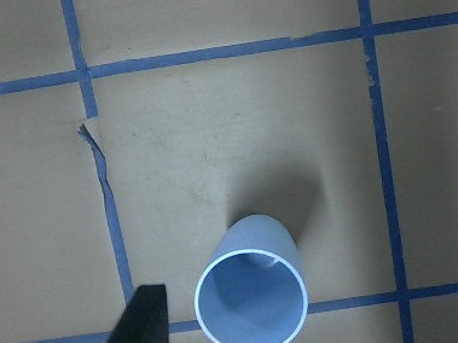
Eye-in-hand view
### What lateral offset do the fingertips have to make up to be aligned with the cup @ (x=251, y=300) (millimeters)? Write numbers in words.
Left: forty-six millimetres

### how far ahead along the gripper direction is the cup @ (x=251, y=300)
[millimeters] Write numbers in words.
Two hundred seventy-five millimetres

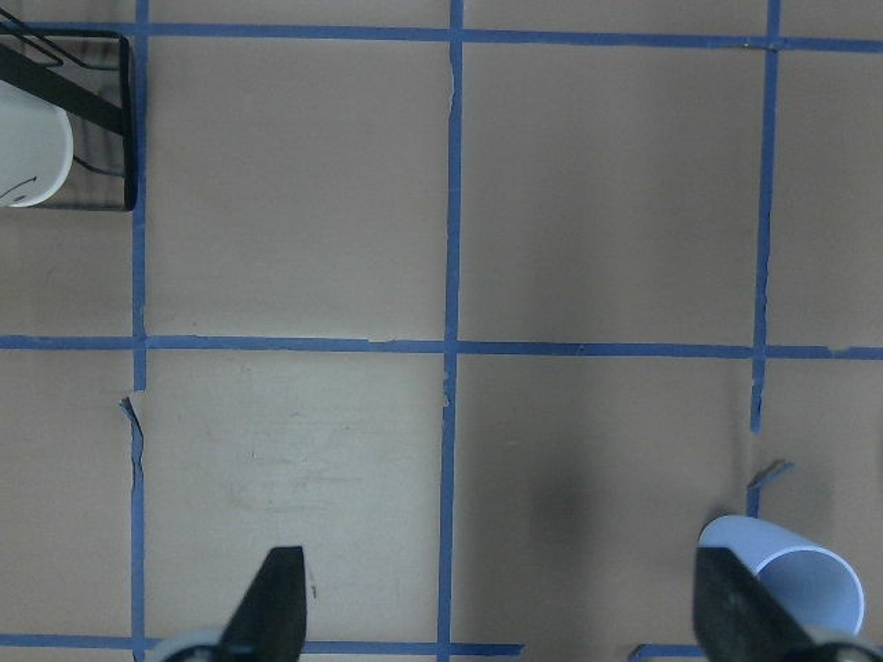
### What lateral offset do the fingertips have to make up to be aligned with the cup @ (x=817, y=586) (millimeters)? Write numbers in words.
Right: two hundred forty millimetres

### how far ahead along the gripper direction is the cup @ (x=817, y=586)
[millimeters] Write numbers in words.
Two hundred sixty-three millimetres

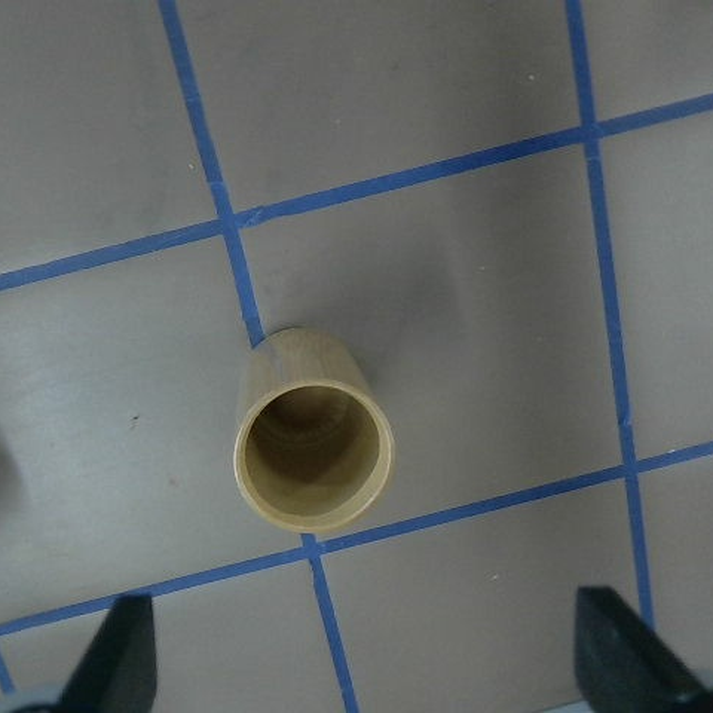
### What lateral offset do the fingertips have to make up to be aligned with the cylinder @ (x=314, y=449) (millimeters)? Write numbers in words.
Left: nine millimetres

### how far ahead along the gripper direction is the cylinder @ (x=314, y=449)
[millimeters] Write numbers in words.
Two hundred ninety-three millimetres

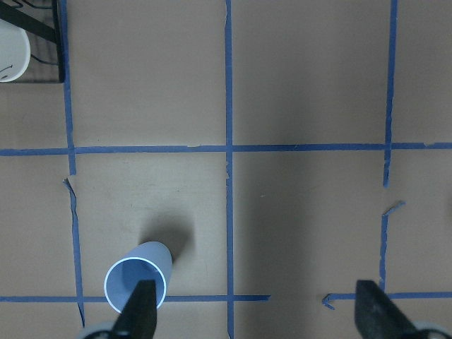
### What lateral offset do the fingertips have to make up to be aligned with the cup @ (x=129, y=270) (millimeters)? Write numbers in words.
Left: one hundred fifty-eight millimetres

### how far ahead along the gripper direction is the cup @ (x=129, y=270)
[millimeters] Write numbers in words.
Three hundred four millimetres

